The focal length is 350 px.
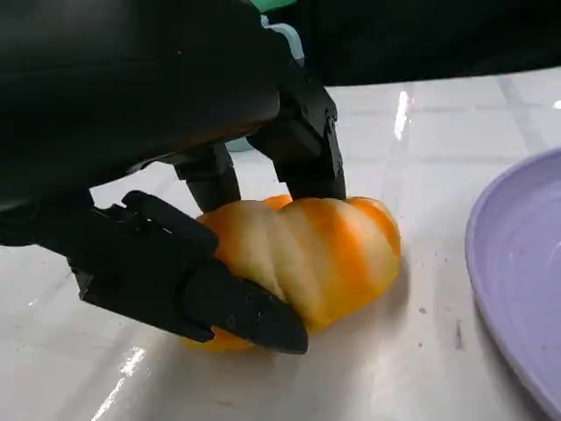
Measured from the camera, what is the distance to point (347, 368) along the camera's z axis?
134 millimetres

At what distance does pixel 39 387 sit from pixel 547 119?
0.366m

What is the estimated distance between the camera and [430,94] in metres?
0.347

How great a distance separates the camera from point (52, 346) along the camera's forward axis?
0.171 meters

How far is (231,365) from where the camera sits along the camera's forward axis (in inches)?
5.71

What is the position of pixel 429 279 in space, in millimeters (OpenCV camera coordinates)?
(67, 32, 161)

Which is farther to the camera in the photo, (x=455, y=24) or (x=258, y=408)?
(x=455, y=24)

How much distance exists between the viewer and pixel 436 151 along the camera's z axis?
0.255 metres

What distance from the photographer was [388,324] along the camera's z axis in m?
0.146

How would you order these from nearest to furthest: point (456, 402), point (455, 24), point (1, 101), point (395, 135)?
point (1, 101)
point (456, 402)
point (395, 135)
point (455, 24)

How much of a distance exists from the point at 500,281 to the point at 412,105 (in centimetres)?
22.8

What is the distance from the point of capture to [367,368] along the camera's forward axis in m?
0.132

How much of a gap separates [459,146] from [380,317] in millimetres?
165

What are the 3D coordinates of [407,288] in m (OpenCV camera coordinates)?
(0.057, 0.036, 0.160)

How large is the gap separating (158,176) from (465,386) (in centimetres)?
27.5

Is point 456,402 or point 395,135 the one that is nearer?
point 456,402

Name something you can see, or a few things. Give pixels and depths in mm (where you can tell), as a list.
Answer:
- white table [437,352]: 131 mm
- bread [307,255]: 124 mm
- plate [513,280]

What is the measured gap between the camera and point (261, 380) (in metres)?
0.137
